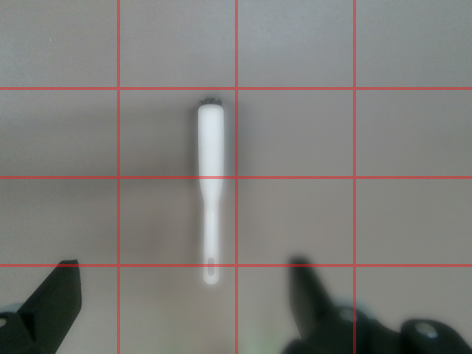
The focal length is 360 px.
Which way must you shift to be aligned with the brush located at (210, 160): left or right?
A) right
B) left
A) right
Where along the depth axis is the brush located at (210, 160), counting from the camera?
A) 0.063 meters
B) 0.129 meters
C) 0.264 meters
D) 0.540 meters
D) 0.540 meters
